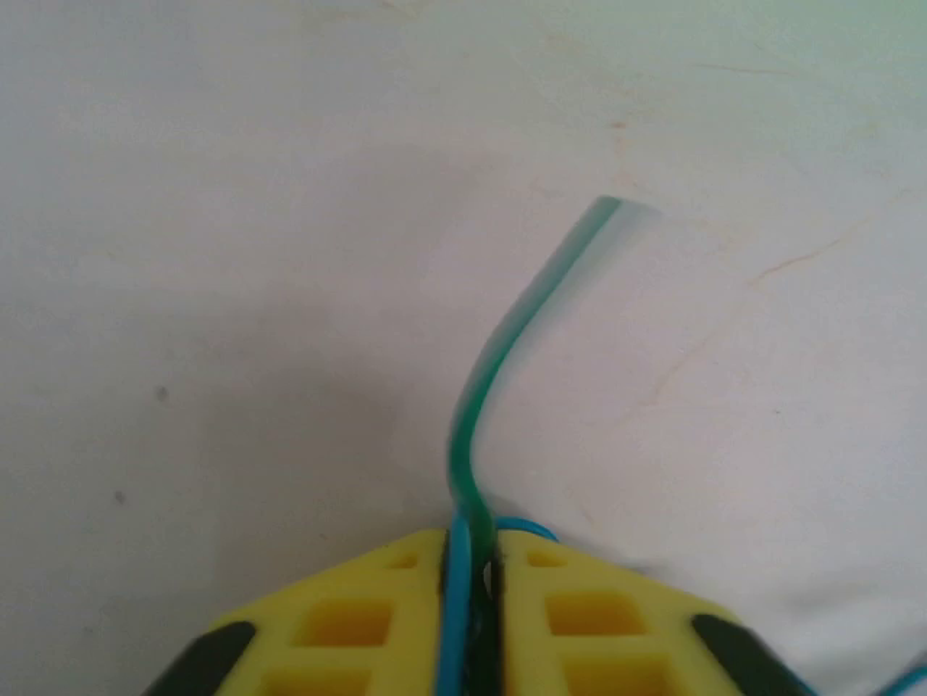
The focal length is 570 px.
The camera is 98 millimeters above the tabletop.
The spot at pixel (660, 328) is 0 millimeters above the tabletop.
